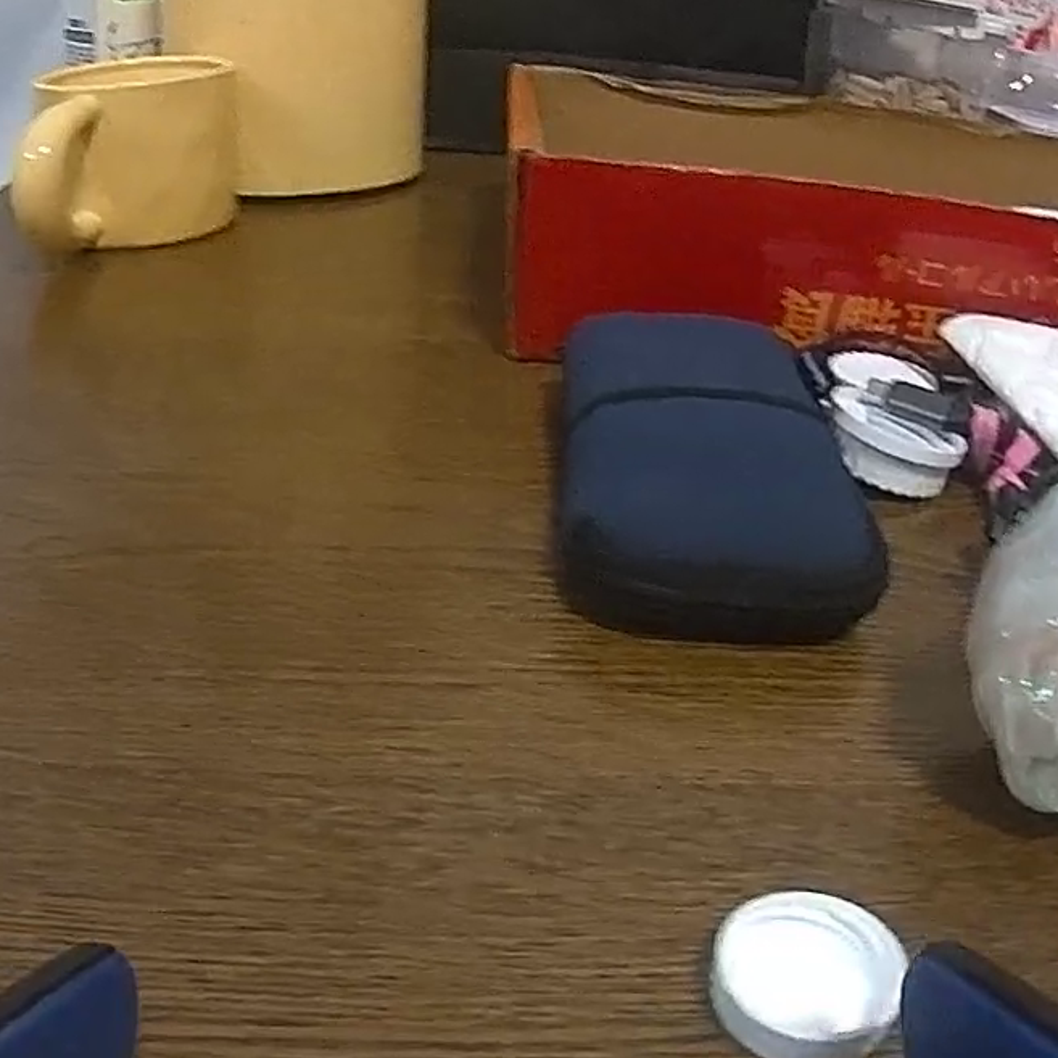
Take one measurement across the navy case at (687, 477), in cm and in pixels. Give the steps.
Actual size ~ 7.1 cm
Opposite edges: (554, 473), (856, 484)
Size in pixels = sqrt((856 - 554)**2 + (484 - 473)**2) = 302 px
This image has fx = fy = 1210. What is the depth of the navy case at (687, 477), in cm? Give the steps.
Depth = focal length * actual size / size in pixels = 1210 * 7.1 / 302 = 28.4 cm
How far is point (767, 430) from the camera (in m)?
0.287
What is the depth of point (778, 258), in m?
0.366
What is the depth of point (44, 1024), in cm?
11.1
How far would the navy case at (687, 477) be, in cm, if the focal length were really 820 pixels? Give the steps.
Depth = focal length * actual size / size in pixels = 820 * 7.1 / 302 = 19.3 cm
